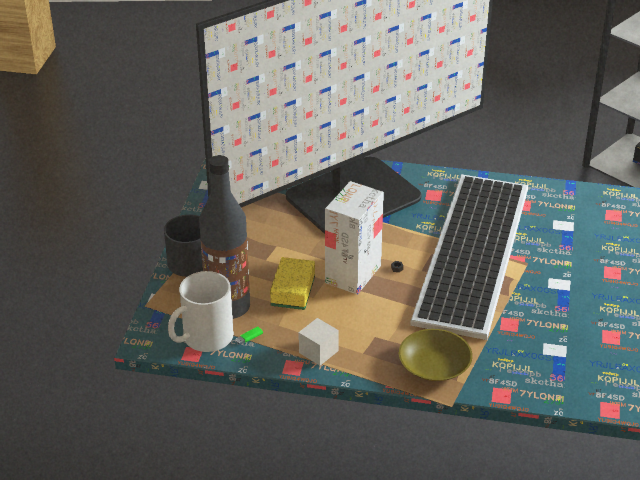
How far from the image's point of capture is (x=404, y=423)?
2.903 meters

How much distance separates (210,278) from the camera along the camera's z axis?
208.6cm

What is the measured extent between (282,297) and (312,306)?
5.6 centimetres

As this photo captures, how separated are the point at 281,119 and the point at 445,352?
48.9cm

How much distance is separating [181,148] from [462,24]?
1.592 meters

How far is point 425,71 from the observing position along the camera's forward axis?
7.661ft

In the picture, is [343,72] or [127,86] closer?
[343,72]

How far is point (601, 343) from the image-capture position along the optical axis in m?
2.096

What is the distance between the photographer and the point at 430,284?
7.172 feet

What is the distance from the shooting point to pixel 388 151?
375.0 cm

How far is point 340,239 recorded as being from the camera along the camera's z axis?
7.005 ft

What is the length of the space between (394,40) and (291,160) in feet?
0.917

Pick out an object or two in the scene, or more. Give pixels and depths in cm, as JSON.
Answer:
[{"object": "keyboard", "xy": [471, 257], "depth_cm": 224.3}]

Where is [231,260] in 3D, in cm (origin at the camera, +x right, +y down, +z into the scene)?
(-14.4, 3.3, 206.5)

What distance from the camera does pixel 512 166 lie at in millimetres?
3689

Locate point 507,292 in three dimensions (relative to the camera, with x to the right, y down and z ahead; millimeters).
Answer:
(324, 91, 2195)

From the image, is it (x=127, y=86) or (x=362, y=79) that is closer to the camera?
(x=362, y=79)

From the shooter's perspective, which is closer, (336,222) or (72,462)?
(336,222)
